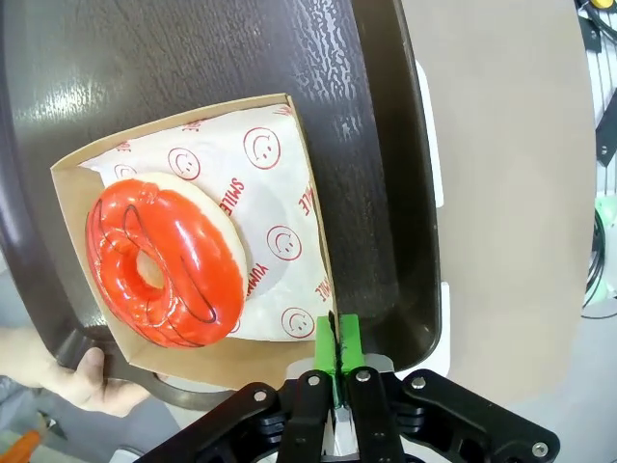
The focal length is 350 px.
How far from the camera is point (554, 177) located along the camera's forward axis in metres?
0.362

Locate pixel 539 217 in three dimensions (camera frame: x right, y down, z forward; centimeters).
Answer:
(29.9, -2.3, 38.3)

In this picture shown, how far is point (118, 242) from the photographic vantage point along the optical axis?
0.461ft

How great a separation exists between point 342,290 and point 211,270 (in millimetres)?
81

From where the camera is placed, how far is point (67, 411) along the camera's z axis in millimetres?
2197

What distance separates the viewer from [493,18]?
0.304 metres

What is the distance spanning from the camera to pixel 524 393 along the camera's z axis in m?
0.496

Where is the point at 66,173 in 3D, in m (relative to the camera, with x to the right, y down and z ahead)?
(-0.128, -0.033, 0.153)

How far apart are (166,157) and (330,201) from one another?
83 millimetres

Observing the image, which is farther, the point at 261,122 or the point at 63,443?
the point at 63,443

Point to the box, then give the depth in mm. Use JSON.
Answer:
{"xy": [290, 145], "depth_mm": 134}

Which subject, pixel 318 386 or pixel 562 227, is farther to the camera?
pixel 562 227

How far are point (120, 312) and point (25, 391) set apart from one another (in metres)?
3.228

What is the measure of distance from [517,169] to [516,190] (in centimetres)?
2.7

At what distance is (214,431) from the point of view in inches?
3.31

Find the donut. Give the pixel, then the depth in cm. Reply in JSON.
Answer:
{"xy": [165, 261], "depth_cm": 13.3}

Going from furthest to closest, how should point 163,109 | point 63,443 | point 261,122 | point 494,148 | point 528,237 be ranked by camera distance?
point 63,443
point 528,237
point 494,148
point 163,109
point 261,122

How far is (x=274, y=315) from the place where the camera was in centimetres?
17.5

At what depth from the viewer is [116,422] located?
82.44 inches

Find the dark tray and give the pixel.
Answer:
[194,58]
